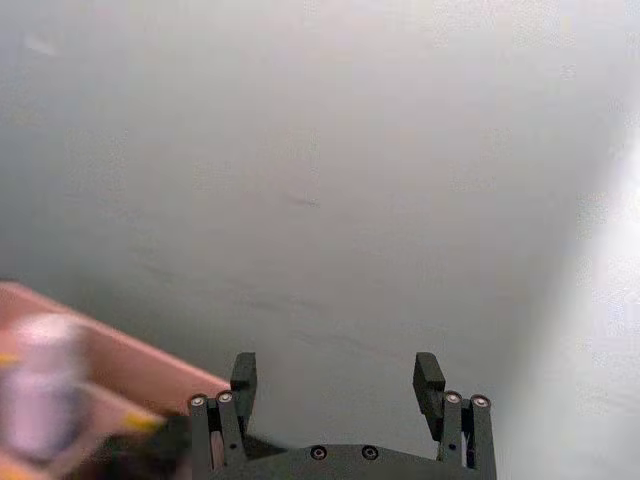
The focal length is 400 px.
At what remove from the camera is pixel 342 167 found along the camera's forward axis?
36.5cm

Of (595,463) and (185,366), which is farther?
(595,463)

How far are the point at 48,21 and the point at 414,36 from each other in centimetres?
36.8

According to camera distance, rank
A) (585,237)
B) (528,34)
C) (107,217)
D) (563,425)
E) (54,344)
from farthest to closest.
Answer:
(107,217)
(563,425)
(585,237)
(528,34)
(54,344)

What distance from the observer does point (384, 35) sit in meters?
0.33

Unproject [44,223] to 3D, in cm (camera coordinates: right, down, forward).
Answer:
(-33.0, -2.0, 47.1)

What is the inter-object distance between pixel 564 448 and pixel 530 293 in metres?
0.17

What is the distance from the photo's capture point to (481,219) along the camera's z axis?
34.7 centimetres

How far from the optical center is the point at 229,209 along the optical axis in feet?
1.33

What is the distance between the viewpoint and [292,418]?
452mm

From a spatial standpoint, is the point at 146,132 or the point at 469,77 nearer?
the point at 469,77

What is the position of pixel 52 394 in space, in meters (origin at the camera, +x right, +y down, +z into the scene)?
(-0.178, 0.104, 0.263)

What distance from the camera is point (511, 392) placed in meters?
0.38

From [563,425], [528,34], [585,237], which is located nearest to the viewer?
[528,34]

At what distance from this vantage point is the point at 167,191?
41.8 cm

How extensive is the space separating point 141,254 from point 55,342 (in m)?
0.20

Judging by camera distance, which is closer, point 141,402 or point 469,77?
point 469,77

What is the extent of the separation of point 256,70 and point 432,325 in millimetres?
293

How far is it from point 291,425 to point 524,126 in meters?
0.39

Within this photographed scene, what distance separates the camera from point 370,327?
39.9 cm

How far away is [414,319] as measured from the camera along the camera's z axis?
386 mm

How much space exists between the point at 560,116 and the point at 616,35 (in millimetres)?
63

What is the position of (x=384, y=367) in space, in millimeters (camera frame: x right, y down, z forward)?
(69, 132, 407)
